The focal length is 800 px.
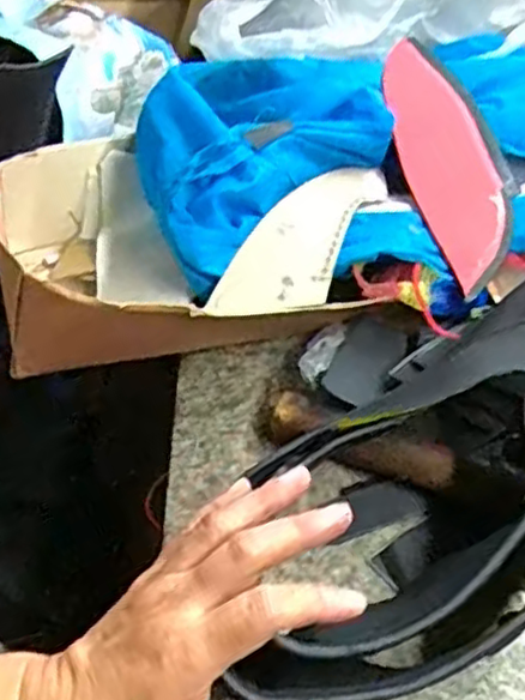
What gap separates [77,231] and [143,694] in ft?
1.37

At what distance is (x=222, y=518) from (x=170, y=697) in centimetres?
7.6

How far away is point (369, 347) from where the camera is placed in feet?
1.73

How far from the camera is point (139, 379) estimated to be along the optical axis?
2.450ft

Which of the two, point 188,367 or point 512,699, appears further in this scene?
point 188,367

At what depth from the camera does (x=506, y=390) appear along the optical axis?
0.52 metres

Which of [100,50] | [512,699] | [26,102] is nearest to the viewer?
[512,699]

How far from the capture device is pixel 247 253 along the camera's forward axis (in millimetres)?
527

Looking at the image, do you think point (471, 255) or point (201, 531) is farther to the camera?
point (471, 255)

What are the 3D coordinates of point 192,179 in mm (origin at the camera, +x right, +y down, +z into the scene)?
(-46, -113, 533)

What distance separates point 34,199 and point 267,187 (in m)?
0.20

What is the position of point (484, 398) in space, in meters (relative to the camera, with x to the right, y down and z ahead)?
(0.144, 0.031, 0.517)

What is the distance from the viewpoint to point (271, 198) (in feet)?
1.78

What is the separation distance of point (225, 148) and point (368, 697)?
342 millimetres

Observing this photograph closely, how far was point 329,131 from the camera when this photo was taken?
55.7cm

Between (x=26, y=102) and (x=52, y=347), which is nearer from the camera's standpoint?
(x=52, y=347)

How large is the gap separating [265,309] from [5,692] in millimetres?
258

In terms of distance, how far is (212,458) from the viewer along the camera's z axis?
52.0 cm

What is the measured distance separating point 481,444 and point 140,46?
21.62 inches

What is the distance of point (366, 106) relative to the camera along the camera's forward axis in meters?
0.56

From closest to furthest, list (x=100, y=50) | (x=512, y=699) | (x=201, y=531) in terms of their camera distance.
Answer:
(x=201, y=531), (x=512, y=699), (x=100, y=50)

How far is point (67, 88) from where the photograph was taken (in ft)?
2.34

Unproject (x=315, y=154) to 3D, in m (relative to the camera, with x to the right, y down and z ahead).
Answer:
(0.037, -0.136, 0.558)
